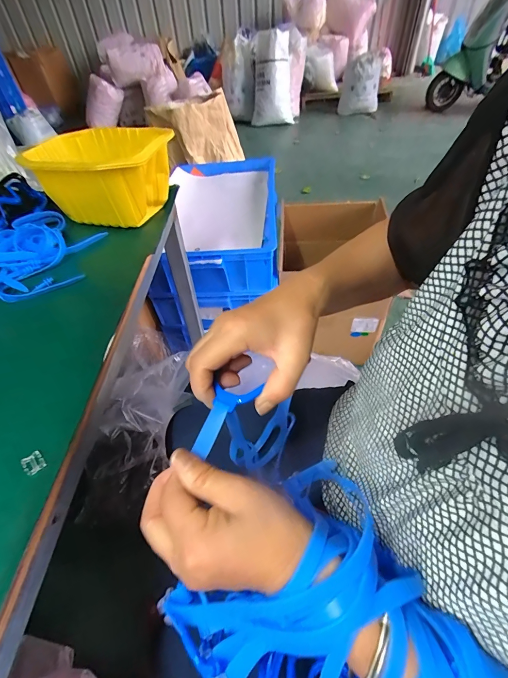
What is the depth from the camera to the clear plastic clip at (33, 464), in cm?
29.6
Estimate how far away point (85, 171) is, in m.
0.514
